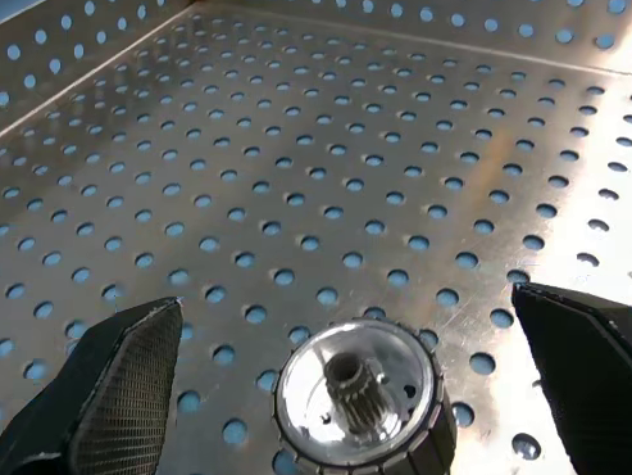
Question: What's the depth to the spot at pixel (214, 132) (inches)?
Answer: It's 9.6 inches away.

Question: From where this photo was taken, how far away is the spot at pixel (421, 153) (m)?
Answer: The depth is 0.219 meters.

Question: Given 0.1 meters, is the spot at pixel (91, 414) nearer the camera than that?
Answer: yes

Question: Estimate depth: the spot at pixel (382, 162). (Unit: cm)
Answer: I'd say 21.8 centimeters.

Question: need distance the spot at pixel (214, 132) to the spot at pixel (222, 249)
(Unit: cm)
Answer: Estimated: 7.5 centimeters.

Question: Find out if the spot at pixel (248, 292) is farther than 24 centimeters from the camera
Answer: no

